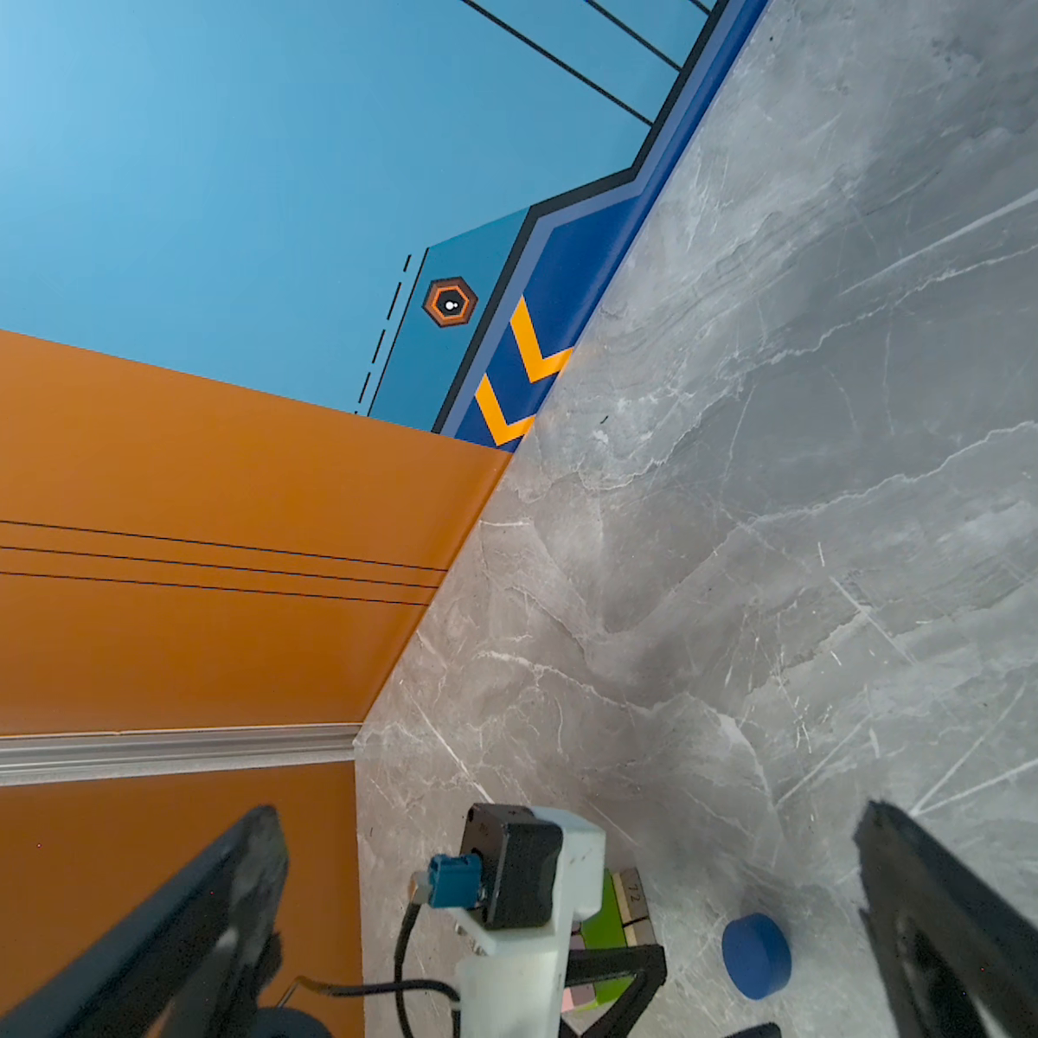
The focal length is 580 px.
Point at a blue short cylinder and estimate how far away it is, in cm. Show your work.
Location: (754, 942)
Endpoints: (726, 969), (787, 942)
Apparent size = sqrt((787 - 726)^2 + (969 - 942)^2) = 67 px
True size ≈ 3.3 cm
Depth = focal length * true size / apparent size = 580 * 3.3 / 67 = 28.6 cm
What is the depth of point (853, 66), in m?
0.32
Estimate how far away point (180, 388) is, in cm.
49.2
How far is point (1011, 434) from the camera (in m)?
0.23
